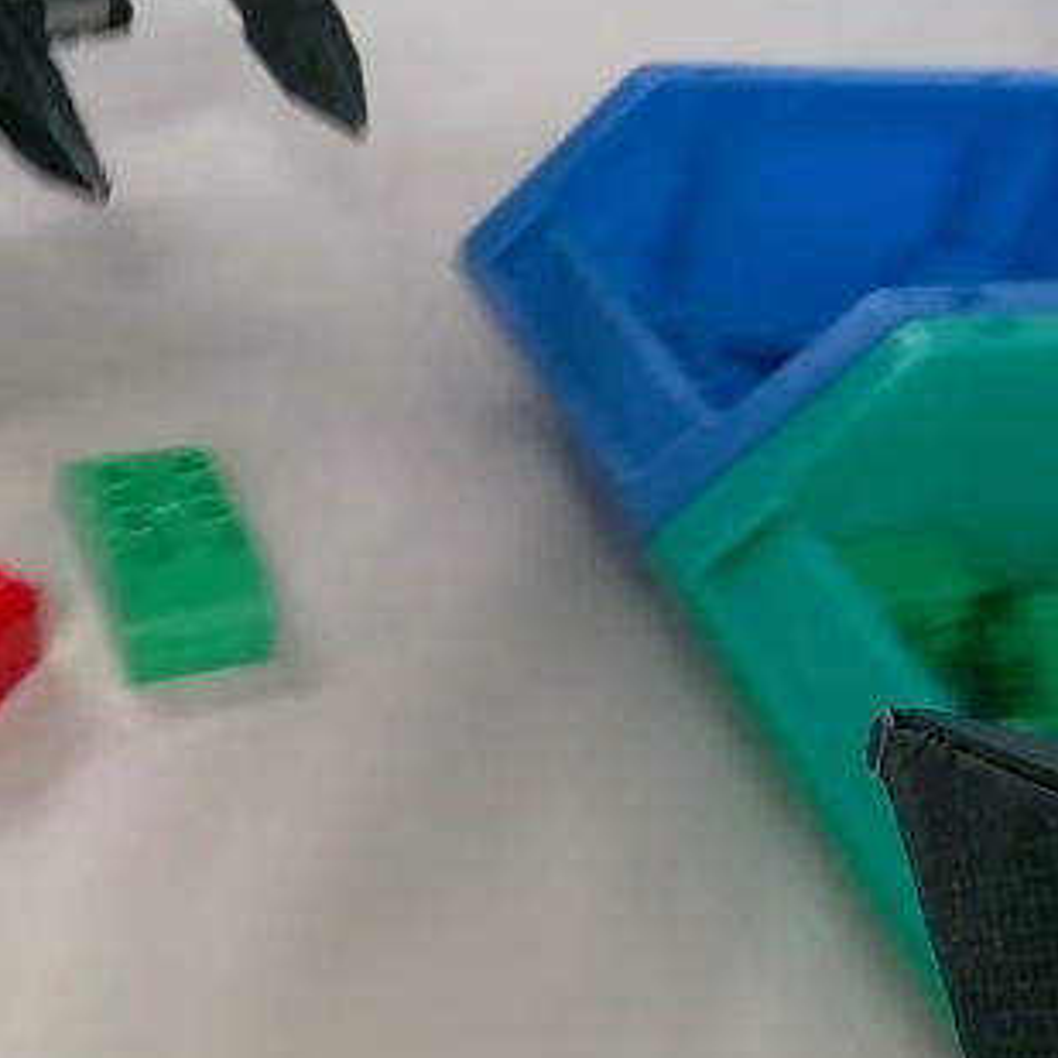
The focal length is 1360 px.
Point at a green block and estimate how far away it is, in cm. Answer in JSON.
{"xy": [159, 529], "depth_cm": 27.9}
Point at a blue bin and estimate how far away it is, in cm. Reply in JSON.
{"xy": [731, 231], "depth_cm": 35.6}
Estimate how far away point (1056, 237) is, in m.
0.357
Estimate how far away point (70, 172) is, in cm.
31.1
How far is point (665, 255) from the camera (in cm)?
35.4
